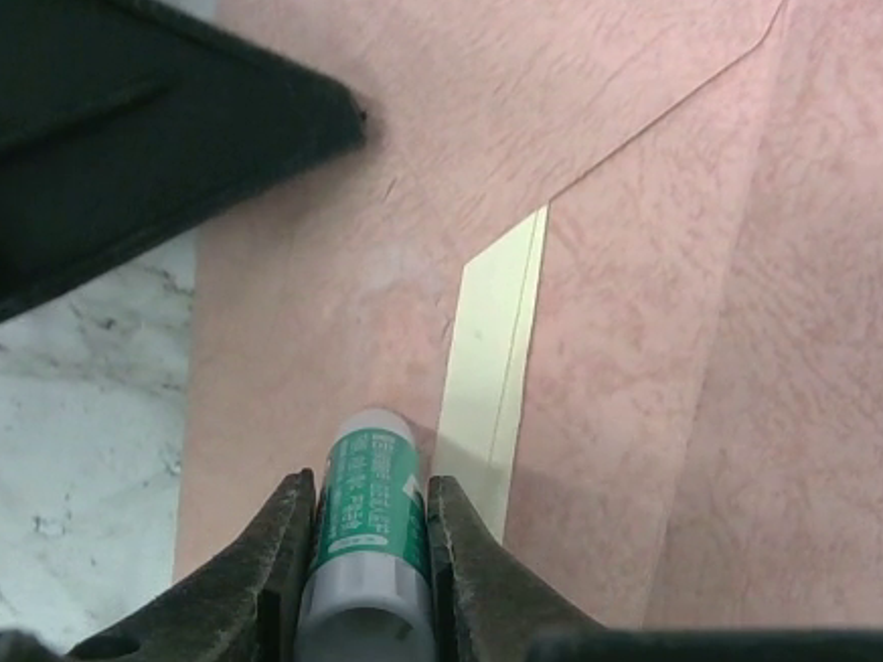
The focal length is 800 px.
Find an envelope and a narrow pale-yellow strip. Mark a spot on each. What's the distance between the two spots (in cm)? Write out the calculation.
Envelope: at (786, 411), depth ≈ 15.3 cm
Narrow pale-yellow strip: at (499, 280), depth ≈ 16.0 cm
Gap in the image plane ≈ 6.1 cm
Depth gap = 16.0 - 15.3 = 0.7 cm
Distance = √(gap in the image plane² + depth gap²) = √(6.1² + 0.7²) = 6.1 cm
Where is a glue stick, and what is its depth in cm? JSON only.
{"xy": [363, 638], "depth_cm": 10.7}
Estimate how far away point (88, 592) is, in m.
0.210
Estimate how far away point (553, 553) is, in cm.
17.1
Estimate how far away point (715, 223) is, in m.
0.148
